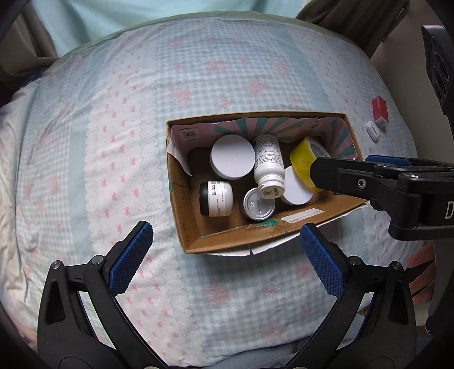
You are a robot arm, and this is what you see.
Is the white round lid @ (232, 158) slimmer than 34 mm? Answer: No.
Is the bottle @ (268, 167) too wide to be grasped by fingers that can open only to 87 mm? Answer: No.
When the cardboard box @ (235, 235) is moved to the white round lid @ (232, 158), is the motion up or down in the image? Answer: Up.
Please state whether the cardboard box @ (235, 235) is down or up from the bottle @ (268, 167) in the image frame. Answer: Down.
